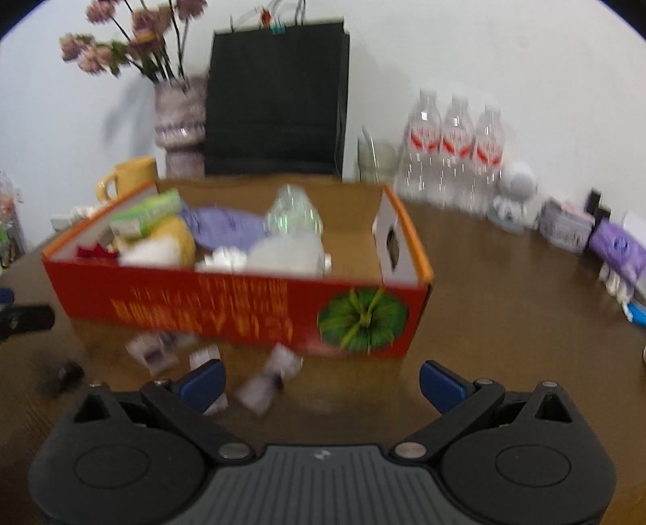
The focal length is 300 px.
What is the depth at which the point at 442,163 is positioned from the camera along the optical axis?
492mm

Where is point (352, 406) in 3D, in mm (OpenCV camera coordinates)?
(18, 76, 186)

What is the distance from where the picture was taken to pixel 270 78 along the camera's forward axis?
1.360 ft

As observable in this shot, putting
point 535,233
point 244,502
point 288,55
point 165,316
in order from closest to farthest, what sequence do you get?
point 244,502
point 165,316
point 288,55
point 535,233

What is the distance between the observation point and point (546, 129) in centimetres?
42.3

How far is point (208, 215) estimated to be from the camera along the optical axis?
0.355 m

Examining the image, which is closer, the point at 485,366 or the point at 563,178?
the point at 485,366

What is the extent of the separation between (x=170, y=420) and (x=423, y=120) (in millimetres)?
566

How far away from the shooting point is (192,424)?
0.064 metres

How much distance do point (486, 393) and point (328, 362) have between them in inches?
5.79

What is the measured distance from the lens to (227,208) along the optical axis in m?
0.383

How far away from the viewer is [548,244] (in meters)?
0.471

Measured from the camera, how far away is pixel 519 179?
445 mm

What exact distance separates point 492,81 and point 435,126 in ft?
0.570

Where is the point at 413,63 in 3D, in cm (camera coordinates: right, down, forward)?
(16.8, -43.1, 43.2)

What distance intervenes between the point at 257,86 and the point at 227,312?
1.428 feet

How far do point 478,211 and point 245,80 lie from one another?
511 mm

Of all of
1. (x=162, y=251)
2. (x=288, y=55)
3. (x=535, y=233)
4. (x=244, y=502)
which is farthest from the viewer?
(x=535, y=233)

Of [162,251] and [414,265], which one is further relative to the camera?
[162,251]

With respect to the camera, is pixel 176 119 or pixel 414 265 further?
pixel 176 119

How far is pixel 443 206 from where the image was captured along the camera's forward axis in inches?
21.65

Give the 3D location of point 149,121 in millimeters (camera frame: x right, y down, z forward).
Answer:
(-460, -442, 596)

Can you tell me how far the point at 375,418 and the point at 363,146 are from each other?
50.6cm
